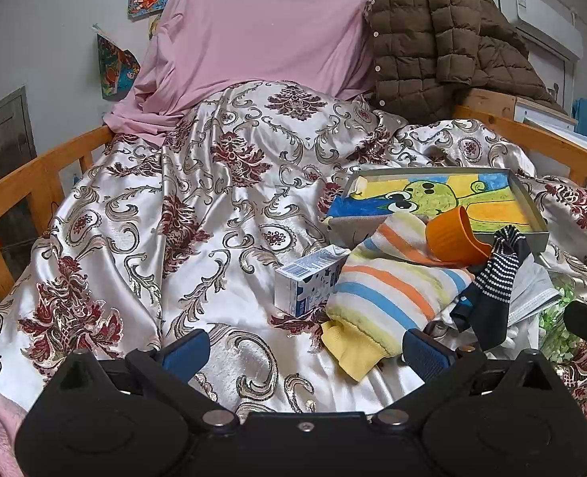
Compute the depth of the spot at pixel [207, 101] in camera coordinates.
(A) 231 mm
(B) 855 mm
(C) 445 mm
(B)
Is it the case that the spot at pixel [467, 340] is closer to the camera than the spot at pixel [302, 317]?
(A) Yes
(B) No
(A)
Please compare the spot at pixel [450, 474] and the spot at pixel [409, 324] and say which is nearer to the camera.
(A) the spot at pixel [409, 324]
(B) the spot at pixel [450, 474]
(B)
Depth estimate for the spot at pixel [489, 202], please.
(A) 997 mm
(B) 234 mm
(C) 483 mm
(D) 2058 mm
(C)
